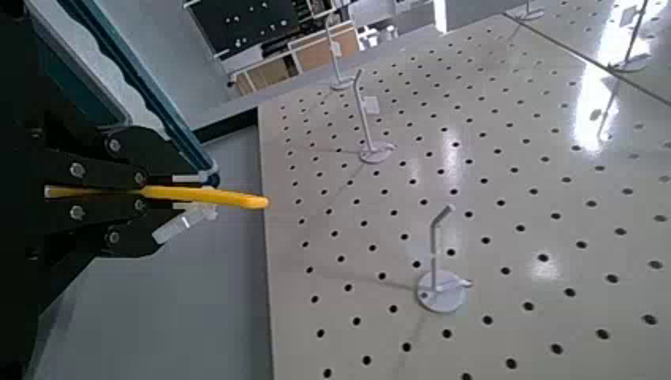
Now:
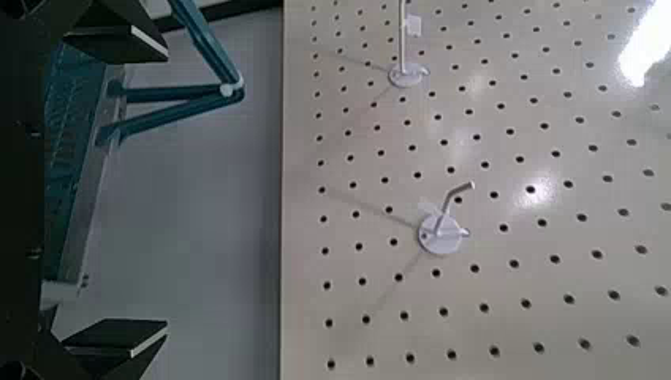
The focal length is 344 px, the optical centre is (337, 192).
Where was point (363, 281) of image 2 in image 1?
[367, 359]
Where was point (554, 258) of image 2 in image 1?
[569, 292]
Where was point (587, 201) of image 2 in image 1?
[581, 229]
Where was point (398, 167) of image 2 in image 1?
[383, 233]
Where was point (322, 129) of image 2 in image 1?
[303, 212]
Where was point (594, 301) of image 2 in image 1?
[631, 331]
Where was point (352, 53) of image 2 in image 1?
[323, 144]
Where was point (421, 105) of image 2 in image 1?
[395, 174]
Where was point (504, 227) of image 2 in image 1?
[505, 270]
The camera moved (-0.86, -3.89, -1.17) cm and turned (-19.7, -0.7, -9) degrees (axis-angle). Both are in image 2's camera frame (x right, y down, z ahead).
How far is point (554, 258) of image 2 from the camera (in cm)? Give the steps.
Match in image 1: (569, 292)
Lens distortion: small
Without the rotation = (569, 292) rotated by (19.7, 0.7, 9) degrees = (554, 205)
Shift in y = 205 − 258 = -53 px
Pixels from centre = 205 − 192 = 13 px
Depth = (focal length × move down − pixels from centre × move ahead) / shift = (344 × (-3.89) − 13 × (-1.17)) / (-53) = (-1338.16 − (-15.21)) / (-53) = -1322.95 / (-53) = 25.0 cm
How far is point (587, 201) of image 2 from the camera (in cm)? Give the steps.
Match in image 1: (581, 229)
Lens distortion: small
Without the rotation = (581, 229) rotated by (19.7, 0.7, 9) degrees = (589, 149)
Shift in y = 149 − 201 = -52 px
Pixels from centre = 149 − 192 = -43 px
Depth = (focal length × move down − pixels from centre × move ahead) / shift = (344 × (-3.89) − (-43) × (-1.17)) / (-52) = (-1338.16 − 50.31) / (-52) = -1388.47 / (-52) = 26.7 cm
